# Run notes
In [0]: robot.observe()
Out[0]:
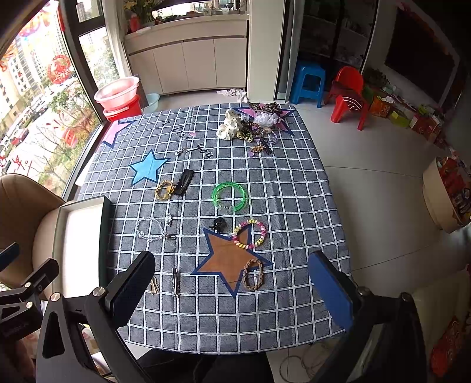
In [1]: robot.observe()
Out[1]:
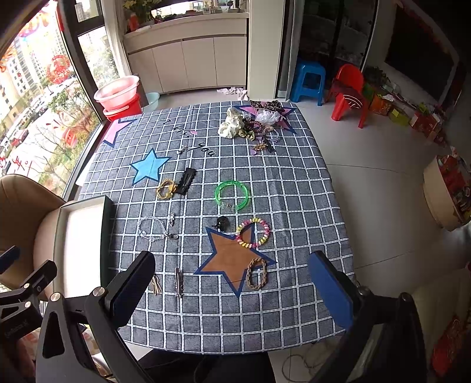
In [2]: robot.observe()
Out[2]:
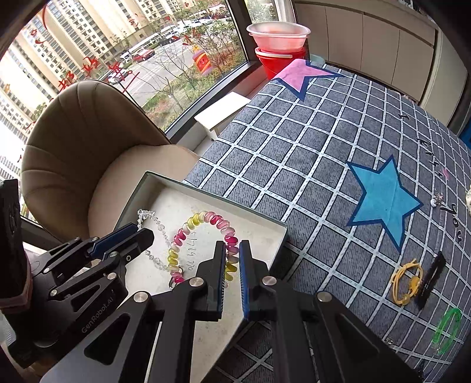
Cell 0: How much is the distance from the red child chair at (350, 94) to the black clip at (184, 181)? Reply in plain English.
They're about 1.704 m apart.
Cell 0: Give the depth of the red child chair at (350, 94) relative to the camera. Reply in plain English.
That's 1.183 m.
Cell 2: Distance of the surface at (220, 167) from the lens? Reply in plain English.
About 0.252 m.
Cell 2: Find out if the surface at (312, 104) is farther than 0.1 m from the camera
yes
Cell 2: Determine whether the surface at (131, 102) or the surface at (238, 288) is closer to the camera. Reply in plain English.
the surface at (238, 288)
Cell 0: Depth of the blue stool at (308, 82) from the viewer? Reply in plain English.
Somewhere near 1.365 m.
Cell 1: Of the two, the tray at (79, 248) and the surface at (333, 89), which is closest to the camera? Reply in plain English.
That would be the tray at (79, 248).
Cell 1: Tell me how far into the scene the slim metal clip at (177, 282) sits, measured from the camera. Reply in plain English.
I'd estimate 0.329 m.
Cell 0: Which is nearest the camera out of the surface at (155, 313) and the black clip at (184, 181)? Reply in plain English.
That's the surface at (155, 313).
